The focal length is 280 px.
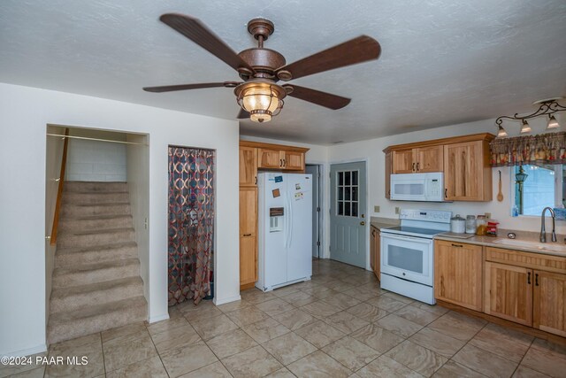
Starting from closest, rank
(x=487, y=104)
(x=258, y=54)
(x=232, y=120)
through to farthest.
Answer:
(x=258, y=54) → (x=487, y=104) → (x=232, y=120)

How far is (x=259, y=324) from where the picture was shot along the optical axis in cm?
305

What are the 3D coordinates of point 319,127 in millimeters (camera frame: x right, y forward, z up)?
(525, 3969, 886)

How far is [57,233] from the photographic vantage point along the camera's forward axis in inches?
142

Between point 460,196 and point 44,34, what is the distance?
4284 mm

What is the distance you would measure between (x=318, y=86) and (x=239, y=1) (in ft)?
3.88

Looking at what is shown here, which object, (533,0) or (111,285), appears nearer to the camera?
(533,0)

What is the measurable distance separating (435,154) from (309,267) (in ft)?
8.21

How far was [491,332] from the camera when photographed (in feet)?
9.48

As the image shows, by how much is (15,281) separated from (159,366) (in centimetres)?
148

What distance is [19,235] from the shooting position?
2445mm

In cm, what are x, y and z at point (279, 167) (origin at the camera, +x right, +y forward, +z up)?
(-6, 429, 33)

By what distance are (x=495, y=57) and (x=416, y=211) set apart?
2655 millimetres

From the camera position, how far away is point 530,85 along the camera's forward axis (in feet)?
7.90

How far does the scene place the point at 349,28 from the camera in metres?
1.58

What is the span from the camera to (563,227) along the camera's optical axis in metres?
3.05

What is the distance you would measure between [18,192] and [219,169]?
74.5 inches

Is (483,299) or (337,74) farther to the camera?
(483,299)

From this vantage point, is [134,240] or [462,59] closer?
[462,59]

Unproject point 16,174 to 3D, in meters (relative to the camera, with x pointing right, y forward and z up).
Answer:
(-2.33, 2.42, 0.12)

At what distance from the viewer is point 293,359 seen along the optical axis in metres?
2.43

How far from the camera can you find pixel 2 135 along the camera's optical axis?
2.37m

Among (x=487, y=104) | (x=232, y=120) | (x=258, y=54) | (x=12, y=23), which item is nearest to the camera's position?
(x=258, y=54)
